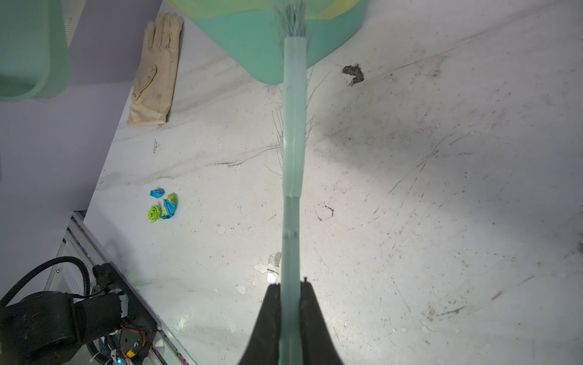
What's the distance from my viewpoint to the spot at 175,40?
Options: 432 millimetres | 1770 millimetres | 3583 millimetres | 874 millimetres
432 millimetres
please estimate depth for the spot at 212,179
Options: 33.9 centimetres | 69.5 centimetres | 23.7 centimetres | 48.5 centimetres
33.9 centimetres
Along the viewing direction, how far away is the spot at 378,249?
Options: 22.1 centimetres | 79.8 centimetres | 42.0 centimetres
22.1 centimetres
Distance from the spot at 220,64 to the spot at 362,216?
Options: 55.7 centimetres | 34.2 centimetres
34.2 centimetres
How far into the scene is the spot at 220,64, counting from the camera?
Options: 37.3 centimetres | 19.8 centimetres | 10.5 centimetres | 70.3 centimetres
37.3 centimetres
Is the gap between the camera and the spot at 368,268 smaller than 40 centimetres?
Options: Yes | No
Yes
